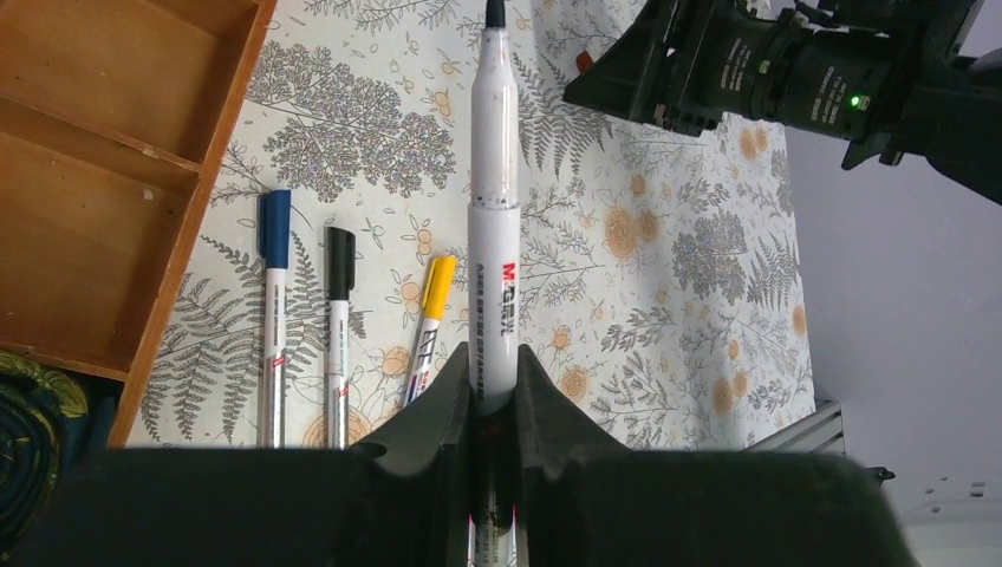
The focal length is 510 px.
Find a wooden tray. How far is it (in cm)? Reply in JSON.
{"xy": [127, 71], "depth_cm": 23.1}
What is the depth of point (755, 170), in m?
0.617
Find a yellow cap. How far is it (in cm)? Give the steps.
Location: (443, 265)
Endpoints: (430, 316), (445, 257)
Size in the image = sqrt((445 - 430)^2 + (316 - 257)^2) = 61 px
Real size ≈ 3.9 cm
Distance from the camera = focal length * real size / size in the image = 510 * 3.9 / 61 = 32.6 cm
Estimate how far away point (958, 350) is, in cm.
60.6
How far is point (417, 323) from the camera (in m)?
0.317
